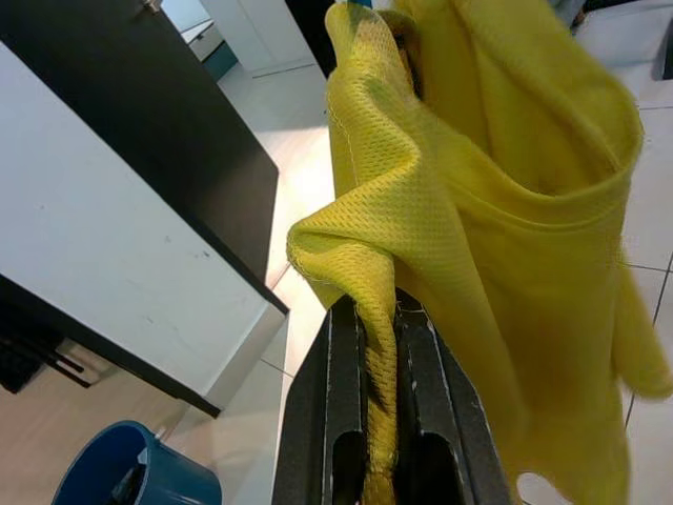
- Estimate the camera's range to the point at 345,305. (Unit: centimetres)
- 8.6cm or so.
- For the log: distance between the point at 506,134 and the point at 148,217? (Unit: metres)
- About 0.973m apart.
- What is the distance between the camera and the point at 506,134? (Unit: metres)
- Around 0.139m.
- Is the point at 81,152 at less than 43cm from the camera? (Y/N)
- N.
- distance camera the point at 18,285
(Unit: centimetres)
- Roughly 84.1cm from the viewpoint.
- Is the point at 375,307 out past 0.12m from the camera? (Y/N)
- N.
